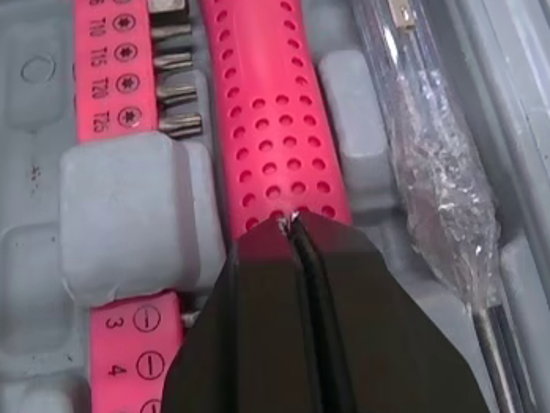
Next, the distance between the pink perforated handle at (267, 66) and the spot at pixel (111, 117).
=> 31 mm
What depth would a depth sensor at the camera report for the spot at pixel (38, 409)?
=> 101 mm
Tell me the distance from the viewpoint to the spot at pixel (314, 27).
=> 134 mm
Distance of the spot at pixel (155, 245) from the lens?
=> 107 mm
Please identify which of the spot at pixel (352, 180) and the spot at pixel (385, 270) is nearest the camera.
=> The spot at pixel (385, 270)
Please report the distance between the lens and the pink perforated handle at (267, 66).
=> 117 mm
